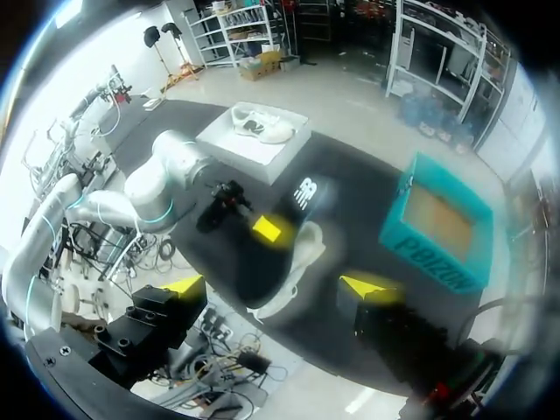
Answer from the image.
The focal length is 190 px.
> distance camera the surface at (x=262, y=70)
2.473 metres.
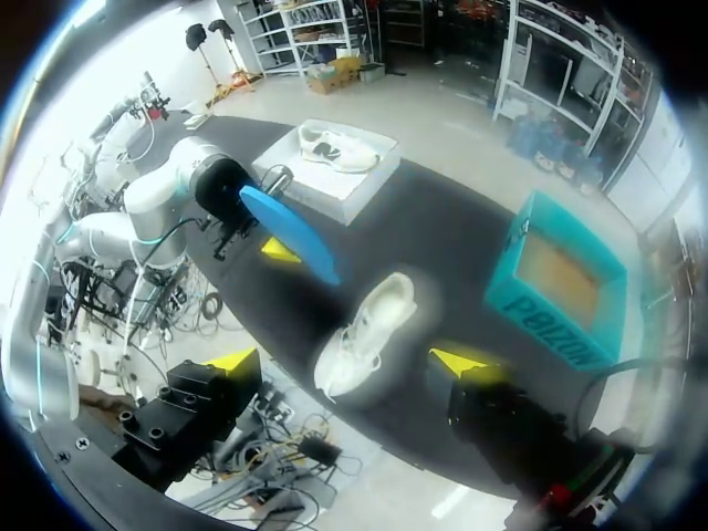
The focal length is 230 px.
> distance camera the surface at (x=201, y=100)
2.931 metres.
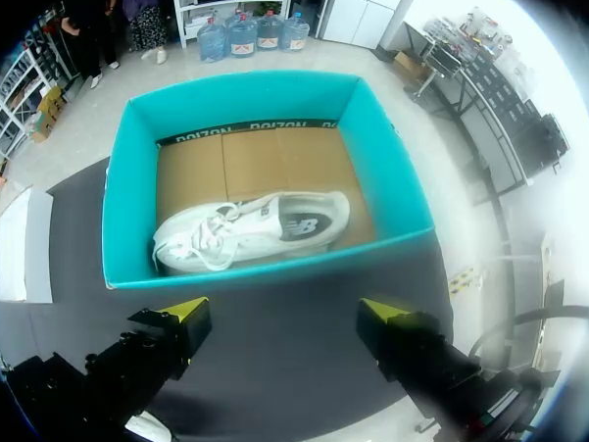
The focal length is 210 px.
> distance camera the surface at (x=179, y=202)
0.328 metres.
